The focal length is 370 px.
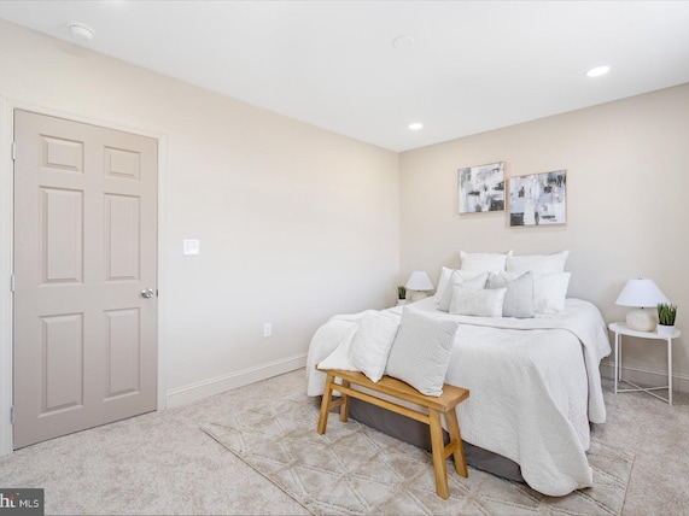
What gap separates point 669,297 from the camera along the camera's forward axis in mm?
3083

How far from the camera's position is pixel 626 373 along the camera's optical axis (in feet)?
10.8

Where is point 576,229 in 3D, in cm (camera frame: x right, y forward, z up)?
(224, 354, 27)

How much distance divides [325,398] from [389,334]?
2.09ft

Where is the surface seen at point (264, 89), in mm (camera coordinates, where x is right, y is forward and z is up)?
(-666, 3074, 1405)

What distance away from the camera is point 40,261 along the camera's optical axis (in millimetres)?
2298

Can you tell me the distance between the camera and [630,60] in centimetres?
263

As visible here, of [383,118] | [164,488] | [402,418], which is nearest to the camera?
[164,488]

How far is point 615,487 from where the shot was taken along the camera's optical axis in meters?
1.81

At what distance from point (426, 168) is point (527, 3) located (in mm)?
2669

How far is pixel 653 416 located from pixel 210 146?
392 centimetres

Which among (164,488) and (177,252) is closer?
(164,488)

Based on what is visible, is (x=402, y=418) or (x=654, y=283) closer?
(x=402, y=418)

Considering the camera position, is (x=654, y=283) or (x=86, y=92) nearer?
(x=86, y=92)

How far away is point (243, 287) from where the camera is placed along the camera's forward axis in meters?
3.32

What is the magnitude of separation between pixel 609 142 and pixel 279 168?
3075 mm

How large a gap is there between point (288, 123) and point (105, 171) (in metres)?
1.73

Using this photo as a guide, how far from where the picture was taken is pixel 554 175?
3.65 m

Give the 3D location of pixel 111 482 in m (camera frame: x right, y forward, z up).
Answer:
(-1.20, 1.90, -1.16)

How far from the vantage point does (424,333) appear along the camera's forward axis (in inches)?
78.0

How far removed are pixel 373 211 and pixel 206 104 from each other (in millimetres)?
2292

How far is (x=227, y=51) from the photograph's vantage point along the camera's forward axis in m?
2.51

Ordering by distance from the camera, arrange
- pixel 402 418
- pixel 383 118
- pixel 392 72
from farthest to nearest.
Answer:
1. pixel 383 118
2. pixel 392 72
3. pixel 402 418
